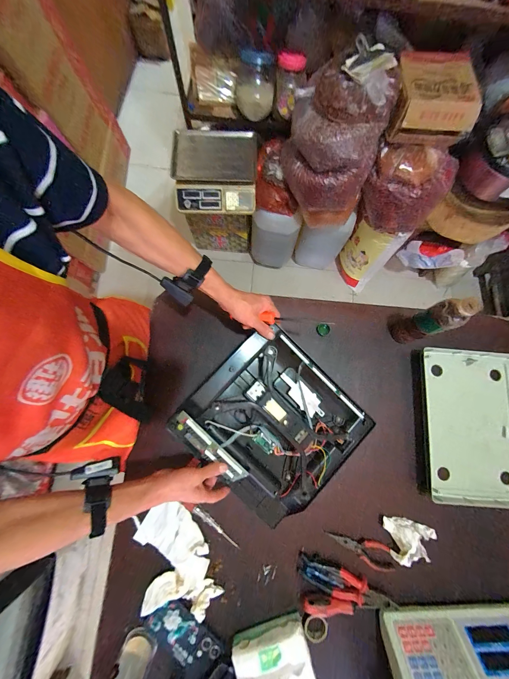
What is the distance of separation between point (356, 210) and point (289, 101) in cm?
46.9

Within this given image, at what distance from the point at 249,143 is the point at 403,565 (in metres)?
1.396

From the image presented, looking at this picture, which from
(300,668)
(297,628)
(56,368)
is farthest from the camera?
(297,628)

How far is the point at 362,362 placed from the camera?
25.36 inches

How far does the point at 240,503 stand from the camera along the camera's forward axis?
56.6 centimetres

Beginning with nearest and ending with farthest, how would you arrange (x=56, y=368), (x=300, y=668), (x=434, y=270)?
(x=56, y=368), (x=300, y=668), (x=434, y=270)

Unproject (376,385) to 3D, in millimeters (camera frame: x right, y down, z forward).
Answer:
(301, 115, 628)

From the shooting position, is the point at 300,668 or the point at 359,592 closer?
the point at 300,668

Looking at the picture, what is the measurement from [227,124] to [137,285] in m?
0.945

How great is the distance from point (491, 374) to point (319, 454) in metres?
0.495

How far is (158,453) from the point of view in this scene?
584 millimetres

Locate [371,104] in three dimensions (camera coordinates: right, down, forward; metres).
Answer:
(0.331, -0.667, 0.719)

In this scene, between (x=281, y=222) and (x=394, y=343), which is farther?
(x=281, y=222)

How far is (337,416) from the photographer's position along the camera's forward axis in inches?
22.85

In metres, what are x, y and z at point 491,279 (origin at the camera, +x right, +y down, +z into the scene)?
(1.370, -0.345, 1.464)

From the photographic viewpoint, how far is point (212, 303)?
2.104 ft

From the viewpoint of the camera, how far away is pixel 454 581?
1.798 feet

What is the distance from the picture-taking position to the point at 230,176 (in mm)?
1011

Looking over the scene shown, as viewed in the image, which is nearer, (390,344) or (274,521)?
(274,521)

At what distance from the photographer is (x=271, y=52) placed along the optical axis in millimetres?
850

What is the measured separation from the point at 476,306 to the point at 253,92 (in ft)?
3.486

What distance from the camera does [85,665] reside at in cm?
109.4

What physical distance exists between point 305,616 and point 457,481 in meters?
0.444
